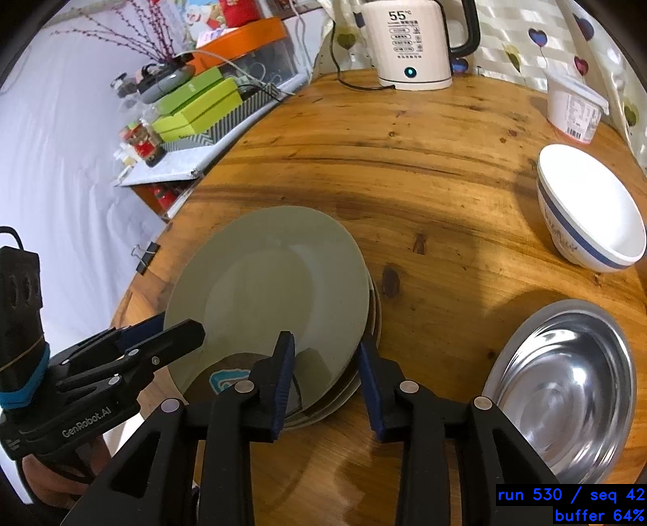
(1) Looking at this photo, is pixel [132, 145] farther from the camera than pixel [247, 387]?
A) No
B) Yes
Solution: B) Yes
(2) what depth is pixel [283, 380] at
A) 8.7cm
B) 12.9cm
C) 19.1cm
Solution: A) 8.7cm
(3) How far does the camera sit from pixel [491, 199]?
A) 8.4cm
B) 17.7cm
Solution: B) 17.7cm
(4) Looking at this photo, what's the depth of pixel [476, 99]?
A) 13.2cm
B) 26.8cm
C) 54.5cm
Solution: B) 26.8cm
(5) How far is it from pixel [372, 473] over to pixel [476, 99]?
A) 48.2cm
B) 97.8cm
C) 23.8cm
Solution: A) 48.2cm
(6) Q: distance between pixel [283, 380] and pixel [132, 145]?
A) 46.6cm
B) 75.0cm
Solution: B) 75.0cm
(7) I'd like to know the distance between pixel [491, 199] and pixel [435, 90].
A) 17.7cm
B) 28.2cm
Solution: B) 28.2cm
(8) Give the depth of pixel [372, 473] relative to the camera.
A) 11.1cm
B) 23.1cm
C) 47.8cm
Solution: A) 11.1cm
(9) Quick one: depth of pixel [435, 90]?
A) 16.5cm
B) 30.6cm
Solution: B) 30.6cm
